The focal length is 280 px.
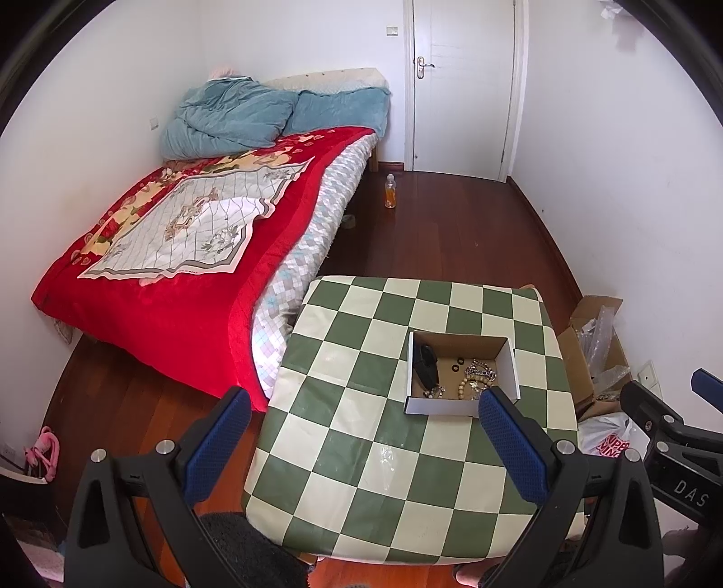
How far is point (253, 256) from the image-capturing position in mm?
649

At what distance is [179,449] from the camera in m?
0.061

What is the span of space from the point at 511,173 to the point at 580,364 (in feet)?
6.503

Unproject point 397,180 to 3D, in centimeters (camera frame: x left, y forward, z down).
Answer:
(-27.9, 211.5, -104.5)

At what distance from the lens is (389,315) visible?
1.908ft

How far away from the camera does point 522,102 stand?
4.965 ft

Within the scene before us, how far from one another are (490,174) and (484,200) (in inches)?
19.29

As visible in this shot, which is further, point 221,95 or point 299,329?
point 221,95

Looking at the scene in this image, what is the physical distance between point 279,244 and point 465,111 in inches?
80.14

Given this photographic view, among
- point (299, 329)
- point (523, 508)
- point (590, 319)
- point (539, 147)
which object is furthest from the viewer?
point (539, 147)

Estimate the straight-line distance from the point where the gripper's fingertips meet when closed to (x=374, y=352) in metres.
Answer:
0.397

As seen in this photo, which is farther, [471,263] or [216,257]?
[471,263]

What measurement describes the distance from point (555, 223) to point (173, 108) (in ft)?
9.515

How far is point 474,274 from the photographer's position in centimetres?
131.5

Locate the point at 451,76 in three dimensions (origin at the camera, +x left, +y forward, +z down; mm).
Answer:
(-679, 1517, -1789)

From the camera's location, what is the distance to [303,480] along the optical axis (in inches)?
14.36

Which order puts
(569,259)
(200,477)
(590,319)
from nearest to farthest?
(200,477) → (590,319) → (569,259)

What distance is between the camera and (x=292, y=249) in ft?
2.368

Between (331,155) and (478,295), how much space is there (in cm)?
100.3

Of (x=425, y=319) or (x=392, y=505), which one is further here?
(x=425, y=319)

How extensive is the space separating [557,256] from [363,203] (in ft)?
4.322

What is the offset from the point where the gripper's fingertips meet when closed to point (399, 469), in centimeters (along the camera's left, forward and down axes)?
(-5.6, 24.4, 21.7)

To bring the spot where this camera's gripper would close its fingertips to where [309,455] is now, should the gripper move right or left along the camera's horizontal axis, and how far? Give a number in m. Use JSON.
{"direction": "left", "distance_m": 0.086}

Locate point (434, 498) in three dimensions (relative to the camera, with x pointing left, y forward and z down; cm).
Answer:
(-10.7, 33.7, 29.0)

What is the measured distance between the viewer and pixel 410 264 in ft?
4.522

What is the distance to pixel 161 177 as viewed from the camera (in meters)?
1.442

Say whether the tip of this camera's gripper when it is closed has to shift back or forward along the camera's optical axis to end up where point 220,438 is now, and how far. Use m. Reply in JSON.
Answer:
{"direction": "back", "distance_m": 0.055}
